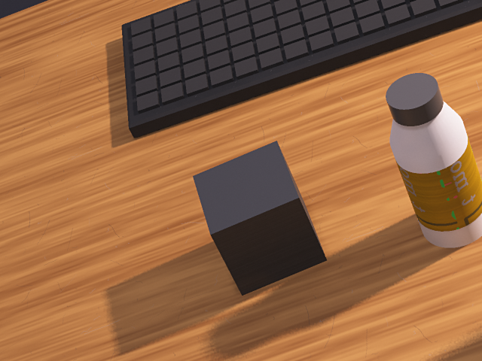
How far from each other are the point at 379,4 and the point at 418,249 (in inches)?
9.23

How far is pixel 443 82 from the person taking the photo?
3.115 feet

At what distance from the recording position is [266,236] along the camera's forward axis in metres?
0.84

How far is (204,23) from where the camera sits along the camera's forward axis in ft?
3.49

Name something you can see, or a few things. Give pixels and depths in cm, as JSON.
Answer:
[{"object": "block", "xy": [258, 218], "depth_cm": 83.5}]

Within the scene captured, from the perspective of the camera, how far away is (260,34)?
1.03m

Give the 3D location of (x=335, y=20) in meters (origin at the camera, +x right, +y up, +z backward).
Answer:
(0.068, 0.115, -1.010)

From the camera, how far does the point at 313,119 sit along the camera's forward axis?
0.97 meters

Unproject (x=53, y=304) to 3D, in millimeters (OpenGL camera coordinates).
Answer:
(-123, -82, -924)

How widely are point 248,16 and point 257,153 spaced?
0.21 m

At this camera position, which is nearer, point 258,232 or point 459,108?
point 258,232

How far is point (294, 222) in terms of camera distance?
843 mm

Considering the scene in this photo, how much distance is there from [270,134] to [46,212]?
169 millimetres

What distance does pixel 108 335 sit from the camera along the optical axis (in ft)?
2.91

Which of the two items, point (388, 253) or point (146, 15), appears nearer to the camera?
point (388, 253)

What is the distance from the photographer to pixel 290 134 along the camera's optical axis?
965 mm

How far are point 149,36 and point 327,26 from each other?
14.9 cm

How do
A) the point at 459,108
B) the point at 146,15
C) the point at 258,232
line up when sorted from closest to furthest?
the point at 258,232, the point at 459,108, the point at 146,15
